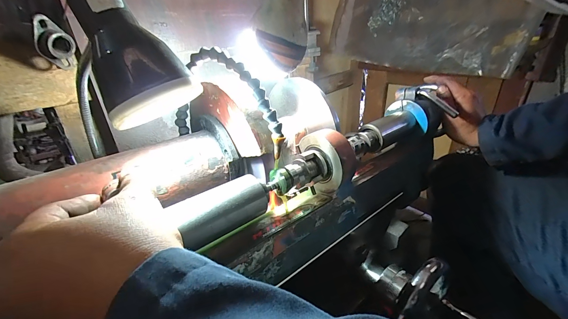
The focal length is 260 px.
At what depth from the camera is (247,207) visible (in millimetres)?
268

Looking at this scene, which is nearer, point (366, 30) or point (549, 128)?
point (549, 128)

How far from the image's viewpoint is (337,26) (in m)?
0.992

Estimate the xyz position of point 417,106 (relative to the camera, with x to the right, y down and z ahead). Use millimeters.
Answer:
(232, -93, 450)

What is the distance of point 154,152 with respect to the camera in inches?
11.85

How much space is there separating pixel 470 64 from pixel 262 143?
862 millimetres

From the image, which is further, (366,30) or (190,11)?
(366,30)

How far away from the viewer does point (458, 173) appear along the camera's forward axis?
0.522m

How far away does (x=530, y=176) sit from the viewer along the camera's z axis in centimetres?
44.6

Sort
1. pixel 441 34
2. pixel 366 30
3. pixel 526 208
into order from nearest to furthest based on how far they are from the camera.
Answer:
1. pixel 526 208
2. pixel 441 34
3. pixel 366 30

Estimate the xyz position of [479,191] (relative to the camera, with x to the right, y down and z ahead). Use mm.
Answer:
(379, 62, 503)

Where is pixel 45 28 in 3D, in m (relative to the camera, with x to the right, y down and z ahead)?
(-0.343, -0.189, 0.372)

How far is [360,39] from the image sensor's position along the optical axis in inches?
39.35

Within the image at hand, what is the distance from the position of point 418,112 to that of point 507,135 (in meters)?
0.138

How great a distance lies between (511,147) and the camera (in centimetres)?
42.3

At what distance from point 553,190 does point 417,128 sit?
0.222 m

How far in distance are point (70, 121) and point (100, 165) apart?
0.996 feet

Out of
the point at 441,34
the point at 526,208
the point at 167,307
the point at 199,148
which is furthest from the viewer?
the point at 441,34

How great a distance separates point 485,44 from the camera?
79.1 centimetres

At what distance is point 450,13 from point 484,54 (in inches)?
6.84

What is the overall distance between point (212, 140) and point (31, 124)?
37.2 cm

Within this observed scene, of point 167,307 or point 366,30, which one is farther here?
point 366,30

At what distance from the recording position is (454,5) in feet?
2.718
